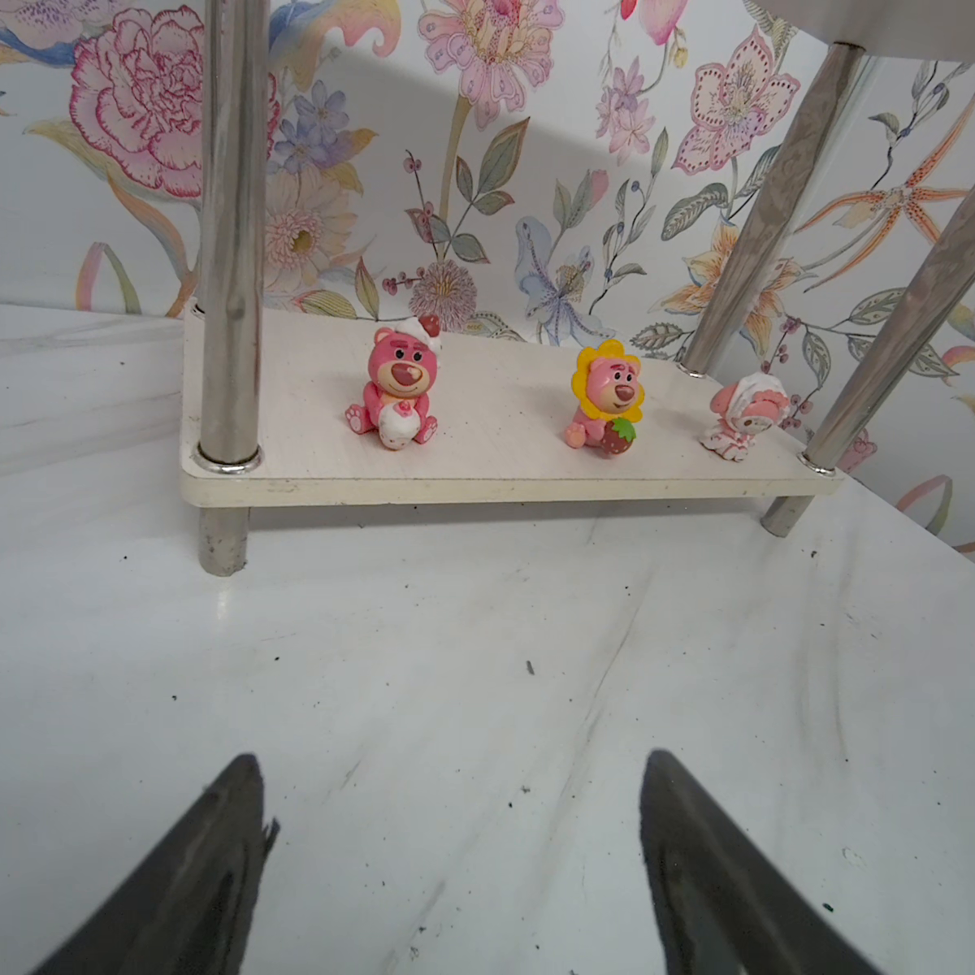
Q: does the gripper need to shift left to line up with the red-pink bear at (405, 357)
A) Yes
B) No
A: A)
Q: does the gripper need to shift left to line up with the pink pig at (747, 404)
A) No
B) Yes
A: A)
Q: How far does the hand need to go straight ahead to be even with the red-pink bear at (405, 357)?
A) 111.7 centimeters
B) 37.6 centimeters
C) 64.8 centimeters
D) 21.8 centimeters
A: D)
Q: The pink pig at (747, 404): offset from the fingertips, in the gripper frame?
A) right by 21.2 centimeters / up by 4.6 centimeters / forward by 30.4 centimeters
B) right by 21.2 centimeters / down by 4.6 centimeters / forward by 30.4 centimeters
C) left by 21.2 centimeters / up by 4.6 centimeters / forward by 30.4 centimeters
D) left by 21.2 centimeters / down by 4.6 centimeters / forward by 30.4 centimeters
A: B)
